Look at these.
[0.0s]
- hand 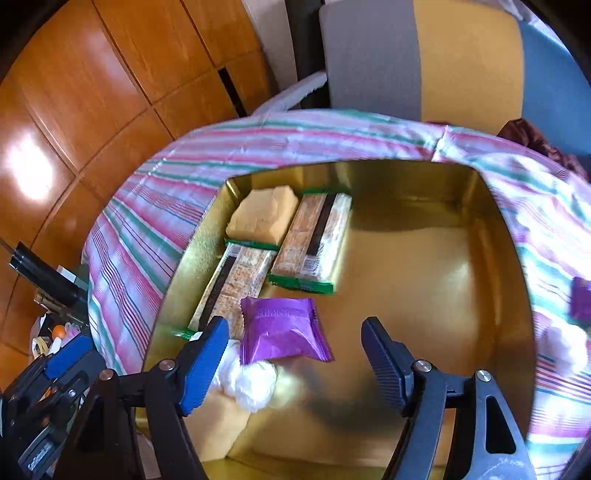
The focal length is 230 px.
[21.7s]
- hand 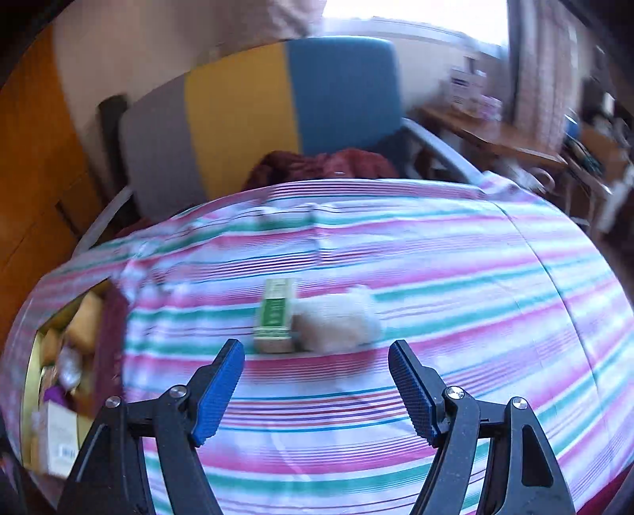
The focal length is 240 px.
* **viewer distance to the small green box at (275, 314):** 22.1 centimeters.
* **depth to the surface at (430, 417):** 6.4 centimeters.
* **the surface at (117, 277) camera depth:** 33.1 centimeters.
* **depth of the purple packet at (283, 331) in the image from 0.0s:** 14.6 centimeters.
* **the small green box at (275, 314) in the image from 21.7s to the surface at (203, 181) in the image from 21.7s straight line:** 78.7 centimeters.
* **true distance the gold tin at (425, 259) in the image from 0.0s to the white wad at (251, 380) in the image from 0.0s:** 17.1 centimeters.
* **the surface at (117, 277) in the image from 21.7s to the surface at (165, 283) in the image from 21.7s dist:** 15.2 centimeters.
